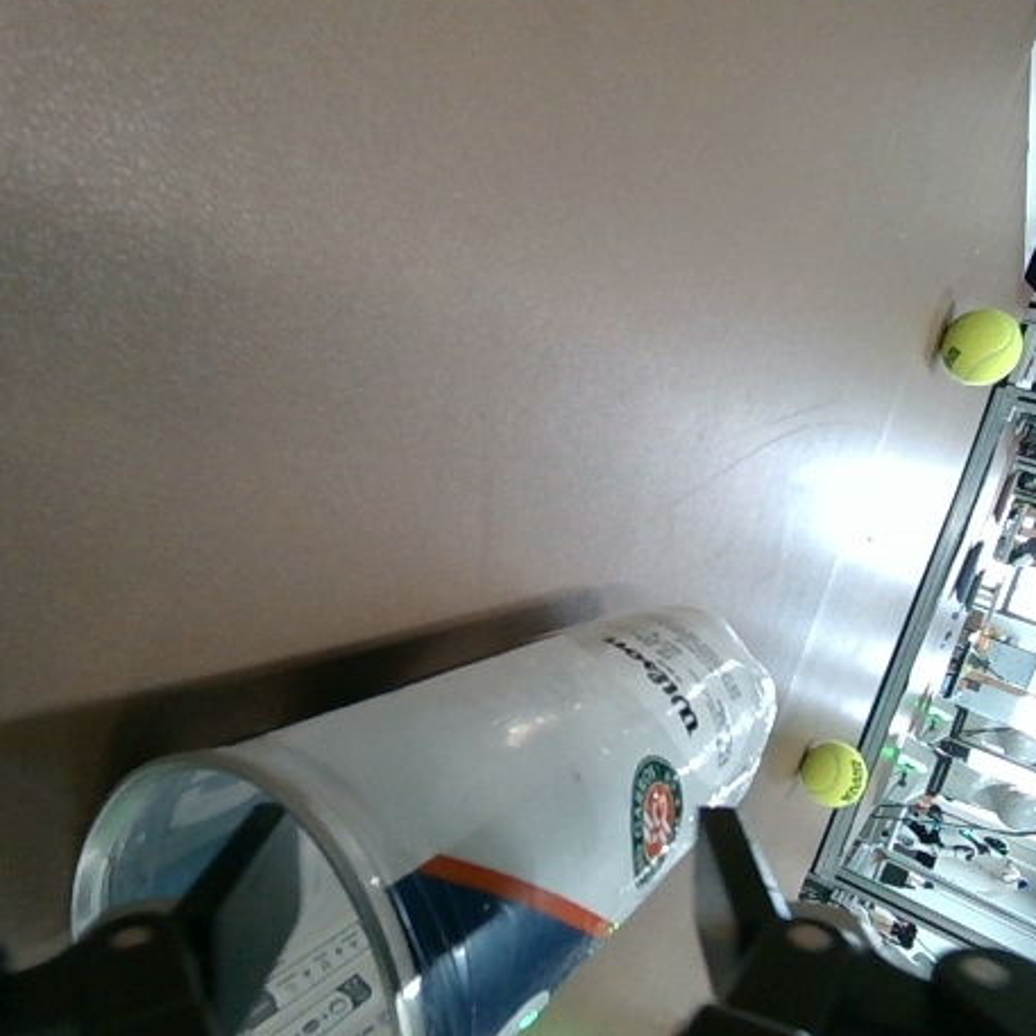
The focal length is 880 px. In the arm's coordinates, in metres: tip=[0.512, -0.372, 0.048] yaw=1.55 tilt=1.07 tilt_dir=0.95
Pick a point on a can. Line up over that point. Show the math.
Can: at (490, 812)
Spot straight below the gripper: (496, 872)
Error right in the picture ≈ 0.004 m
Error up in the picture ≈ 0.013 m
Picture right, in the arm's axes = (cos(yaw), sin(yaw)) = (cos(1.55), sin(1.55)) = (0.021, 1.000)
Picture up, in the arm's axes = (-sin(yaw), cos(yaw)) = (-1.000, 0.021)
Move = error right × picture right + error up × picture up = 0.004 × (0.021, 1.000) + 0.013 × (-1.000, 0.021) = (-0.013, 0.004) m
Target = tip + move = (0.512, -0.372) + (-0.013, 0.004) = (0.499, -0.368) m
Length of the move = √((-0.013)² + 0.004²) = 0.014 m
Lined up before moving (within 0.02 m)? 0.014 < 0.02, so yes
